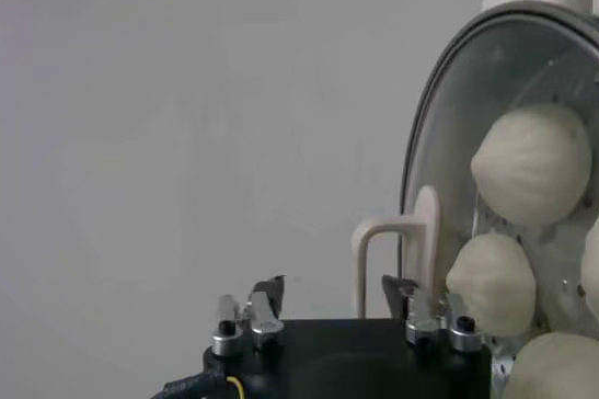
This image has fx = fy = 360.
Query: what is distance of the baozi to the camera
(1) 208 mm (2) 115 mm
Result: (1) 208 mm
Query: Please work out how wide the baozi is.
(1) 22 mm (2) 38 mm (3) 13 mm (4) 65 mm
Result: (4) 65 mm
